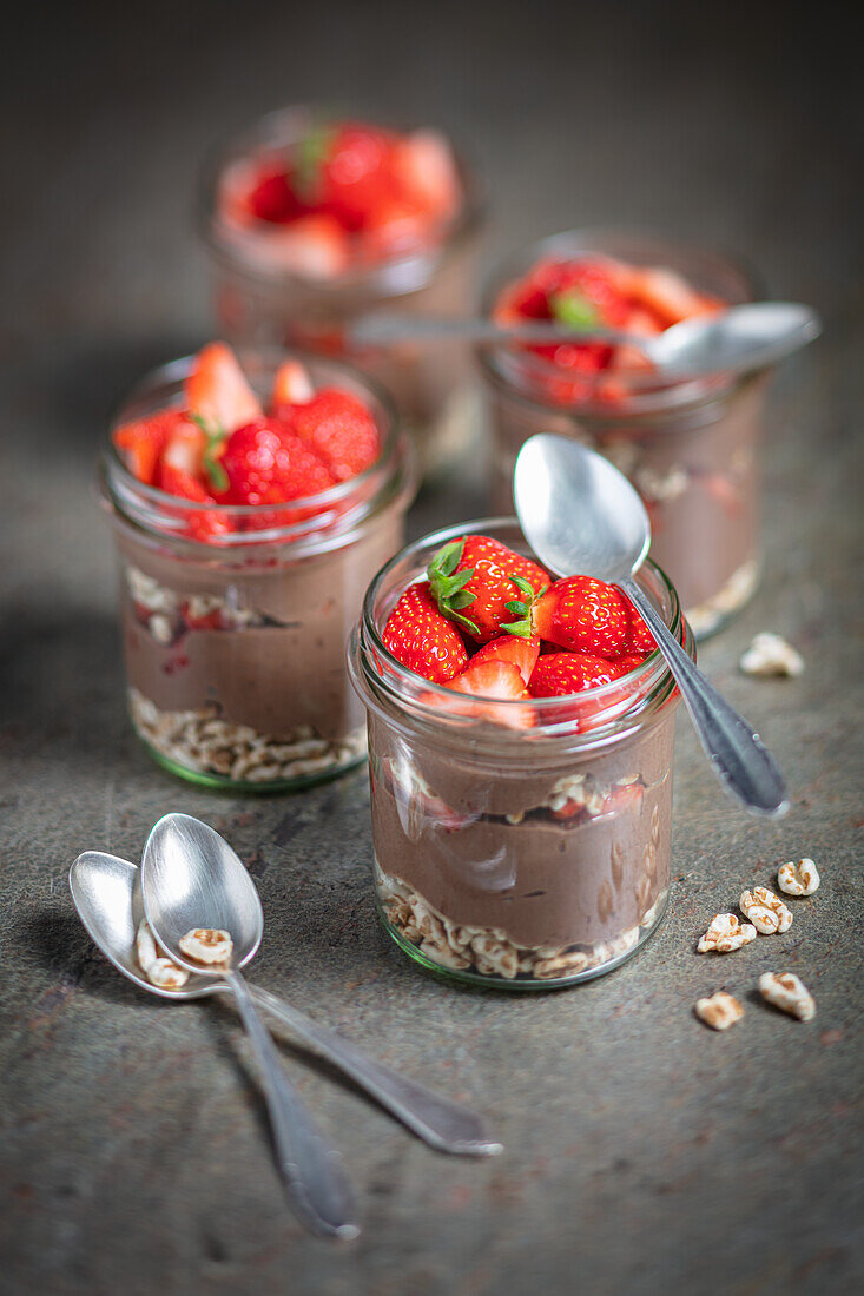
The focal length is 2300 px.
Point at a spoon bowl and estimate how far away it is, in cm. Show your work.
Pixel: (198, 890)
Edge pixels: (158, 820), (244, 964)
Span in the image = sqrt((244 - 158)^2 + (964 - 820)^2) = 168 px
True span ≈ 4.1 cm
Depth = focal length * true span / span in the image = 2300 * 4.1 / 168 = 56.1 cm
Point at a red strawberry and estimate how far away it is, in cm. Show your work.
Pixel: (486, 586)
Edge pixels: (433, 559), (529, 609)
Span in the image = sqrt((529 - 433)^2 + (609 - 559)^2) = 108 px
True span ≈ 2.6 cm
Depth = focal length * true span / span in the image = 2300 * 2.6 / 108 = 55.4 cm
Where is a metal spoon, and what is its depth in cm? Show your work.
Pixel: (660, 349)
Edge pixels: (345, 334), (812, 337)
Span in the image = sqrt((812 - 345)^2 + (337 - 334)^2) = 467 px
True span ≈ 13.3 cm
Depth = focal length * true span / span in the image = 2300 * 13.3 / 467 = 65.5 cm
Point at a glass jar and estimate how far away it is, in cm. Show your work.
Pixel: (516, 806)
Edge pixels: (439, 534), (571, 982)
Span in the image = sqrt((571 - 439)^2 + (982 - 534)^2) = 467 px
True span ≈ 10.9 cm
Depth = focal length * true span / span in the image = 2300 * 10.9 / 467 = 53.7 cm
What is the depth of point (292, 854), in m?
0.600
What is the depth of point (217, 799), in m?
0.621
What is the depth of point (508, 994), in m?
0.554
